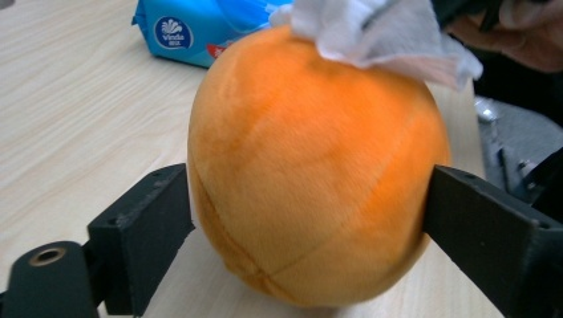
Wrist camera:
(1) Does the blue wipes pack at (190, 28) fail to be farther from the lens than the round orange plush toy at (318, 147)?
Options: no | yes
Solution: no
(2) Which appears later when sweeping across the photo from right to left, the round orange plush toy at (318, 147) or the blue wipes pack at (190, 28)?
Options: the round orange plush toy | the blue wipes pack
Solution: the blue wipes pack
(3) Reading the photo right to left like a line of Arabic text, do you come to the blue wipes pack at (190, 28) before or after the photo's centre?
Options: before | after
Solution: after
